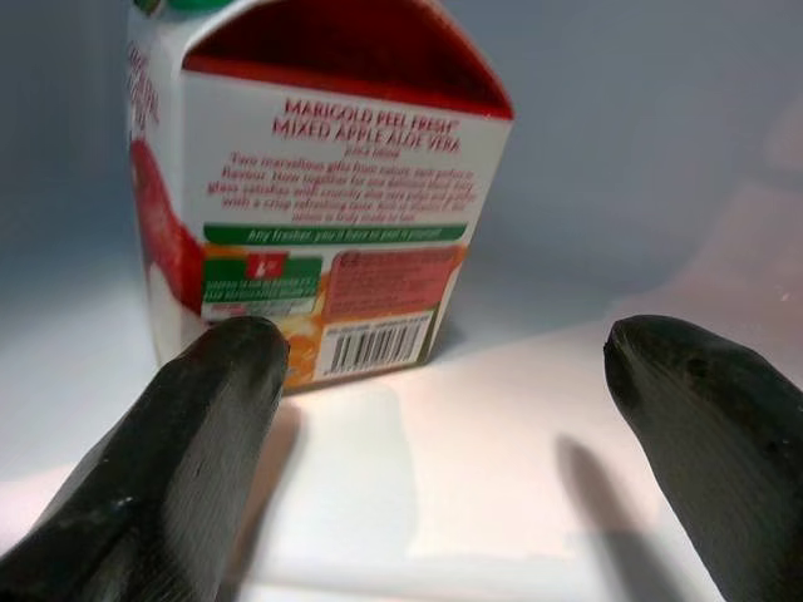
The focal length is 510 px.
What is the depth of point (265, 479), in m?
0.106
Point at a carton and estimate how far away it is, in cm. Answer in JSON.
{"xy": [316, 141], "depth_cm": 9.3}
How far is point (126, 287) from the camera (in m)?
0.143
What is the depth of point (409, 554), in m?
0.101
